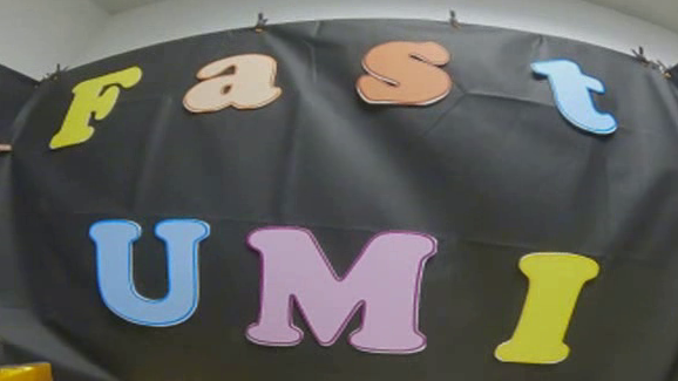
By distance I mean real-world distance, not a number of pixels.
d(the spot at (386, 373), the spot at (496, 319)): 24cm
the spot at (398, 334) depth: 58cm
the spot at (32, 232) depth: 70cm
lens-to-spot at (377, 283) distance: 59cm
